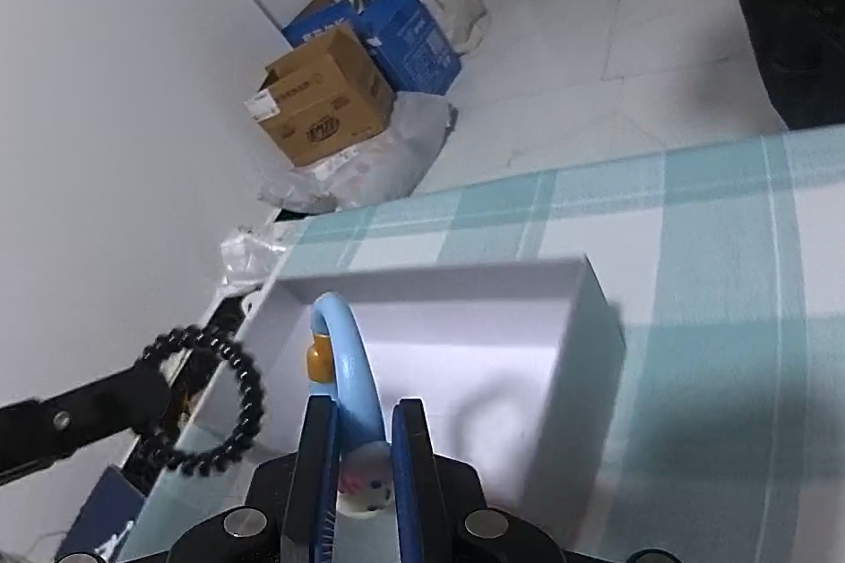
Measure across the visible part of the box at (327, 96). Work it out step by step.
Actual size ≈ 29.4 cm
Opposite edges: (268, 135), (375, 65)
Size in the image = sqrt((375 - 268)^2 + (135 - 65)^2) = 128 px
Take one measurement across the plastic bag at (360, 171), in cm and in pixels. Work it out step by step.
Actual size ≈ 43.2 cm
Opposite edges: (296, 211), (452, 115)
Size in the image = sqrt((452 - 296)^2 + (211 - 115)^2) = 183 px
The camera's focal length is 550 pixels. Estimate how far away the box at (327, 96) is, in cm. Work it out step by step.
Distance = focal length * actual size / size in the image = 550 * 29.4 / 128 = 126.3 cm
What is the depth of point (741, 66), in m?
0.85
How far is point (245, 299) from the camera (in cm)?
121.4
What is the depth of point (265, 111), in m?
1.21
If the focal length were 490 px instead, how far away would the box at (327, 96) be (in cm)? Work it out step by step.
Distance = focal length * actual size / size in the image = 490 * 29.4 / 128 = 112.5 cm
